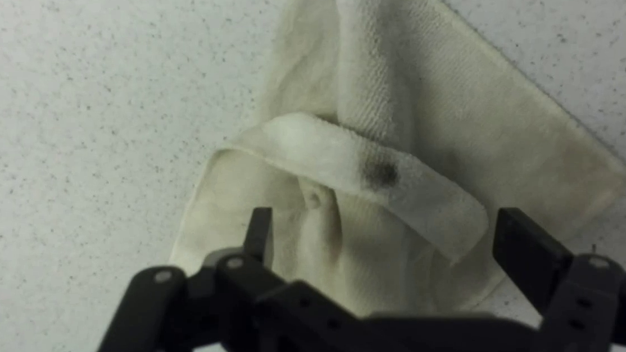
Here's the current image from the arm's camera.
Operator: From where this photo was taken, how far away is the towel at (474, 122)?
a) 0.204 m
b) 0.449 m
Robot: a
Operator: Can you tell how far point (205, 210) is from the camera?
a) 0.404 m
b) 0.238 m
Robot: b
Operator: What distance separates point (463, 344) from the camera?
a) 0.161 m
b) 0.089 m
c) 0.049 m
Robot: b
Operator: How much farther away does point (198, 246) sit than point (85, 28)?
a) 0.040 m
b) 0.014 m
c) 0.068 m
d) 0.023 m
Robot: a
